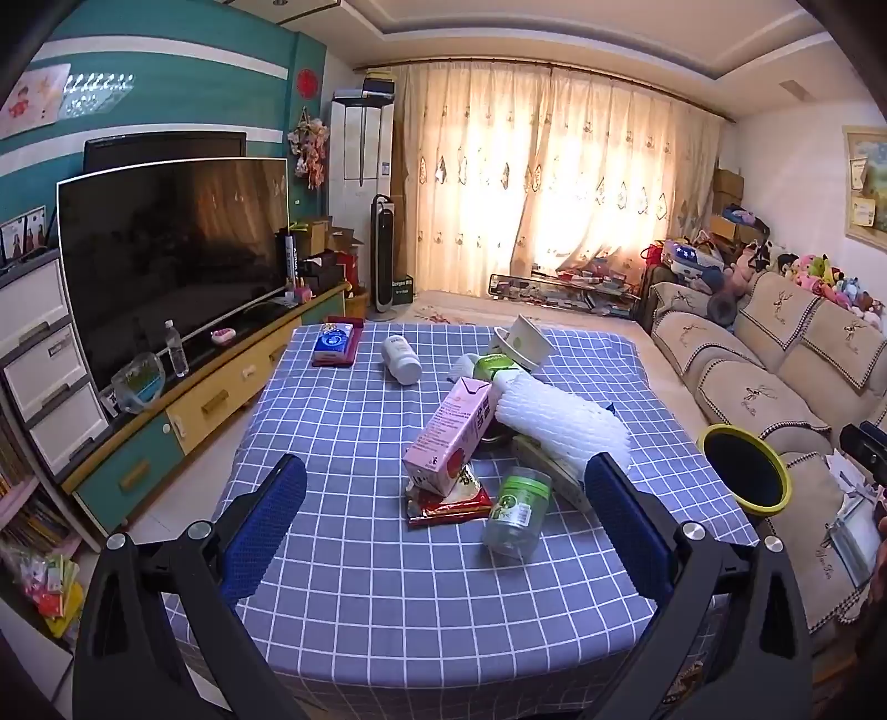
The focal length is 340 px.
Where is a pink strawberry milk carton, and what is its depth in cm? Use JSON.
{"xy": [436, 458], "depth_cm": 31.4}
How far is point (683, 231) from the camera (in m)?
2.30
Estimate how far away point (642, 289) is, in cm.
241.9
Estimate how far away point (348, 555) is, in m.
0.27
